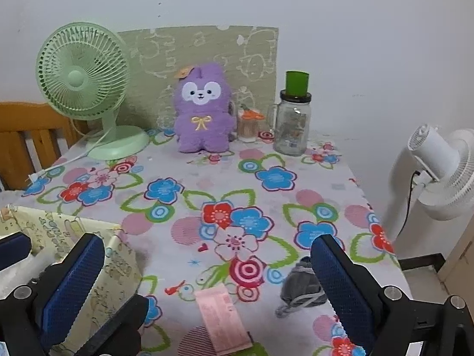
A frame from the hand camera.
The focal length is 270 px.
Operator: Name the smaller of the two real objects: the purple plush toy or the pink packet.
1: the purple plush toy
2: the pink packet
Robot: 2: the pink packet
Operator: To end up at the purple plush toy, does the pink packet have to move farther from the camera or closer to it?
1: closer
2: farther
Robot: 2: farther
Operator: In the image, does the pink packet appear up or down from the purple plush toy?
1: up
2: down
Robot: 2: down
